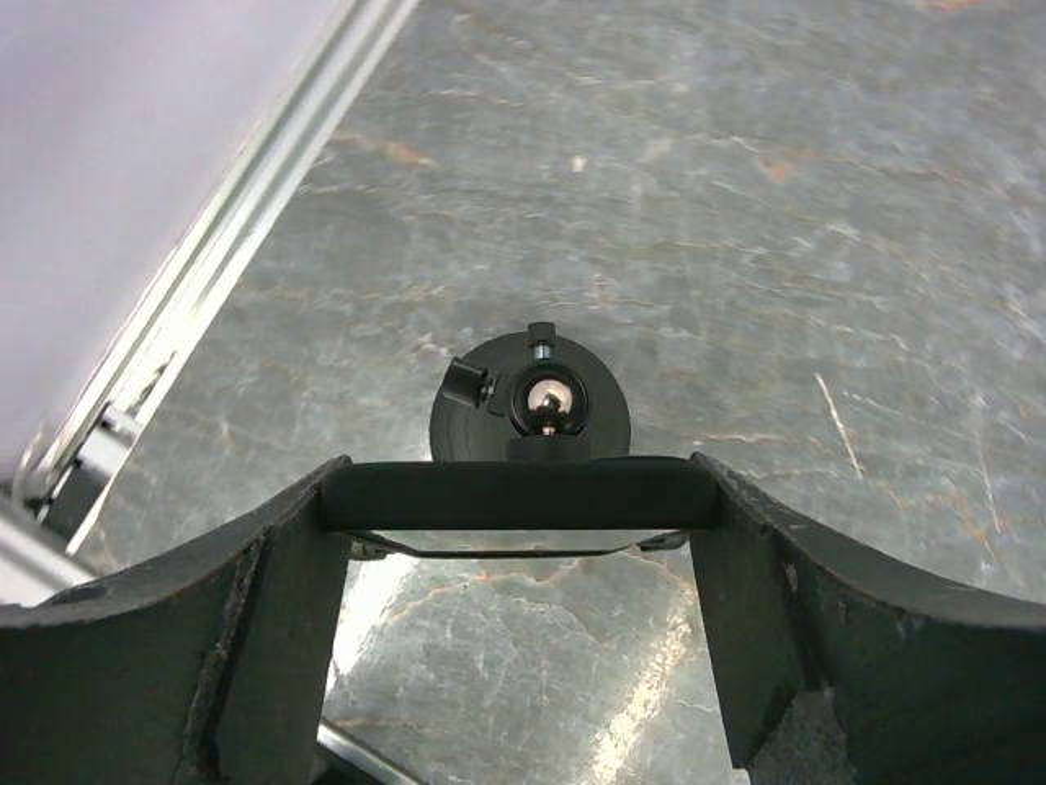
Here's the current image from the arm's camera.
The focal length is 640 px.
- the phone grip opening: 0.5 inches
- the phone measured length: 3.0 inches
